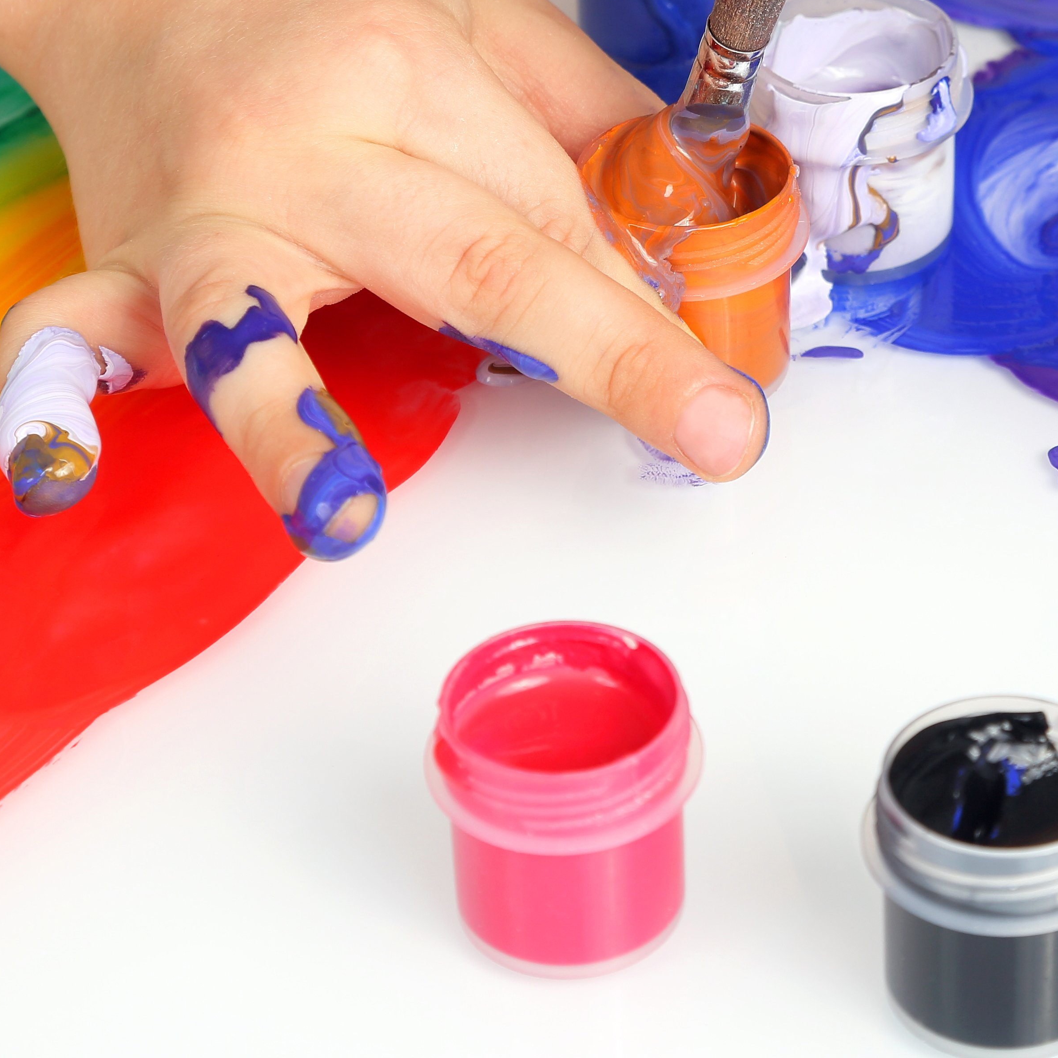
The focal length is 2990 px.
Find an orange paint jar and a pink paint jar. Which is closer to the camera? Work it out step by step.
Orange paint jar: at (735, 261), depth ≈ 39.4 cm
Pink paint jar: at (566, 793), depth ≈ 33.0 cm
Compare the depths: 33.0 < 39.4
Answer: pink paint jar
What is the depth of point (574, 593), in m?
0.39
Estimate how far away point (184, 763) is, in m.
0.37
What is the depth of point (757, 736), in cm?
36.5
